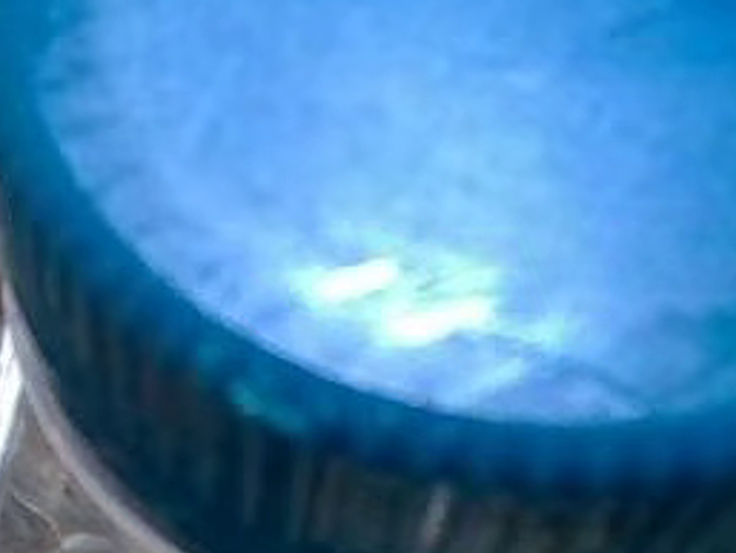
What depth does the camera see point (697, 499) at?
The camera is 56 millimetres from point (697, 499).

How far off is point (473, 505) from point (496, 465)?
About 3 millimetres.

Please report the distance between the lens and point (674, 448).
That's 54 millimetres.

Tell me if point (473, 505) is nearer to the camera than 40 millimetres. Write 1 for yes and 0 for no.
0

Give me the depth of point (330, 497).
Estimated at 57 millimetres.

I need to know if point (496, 465) is closer than 40 millimetres to the camera. Write 1 for yes and 0 for no.
0

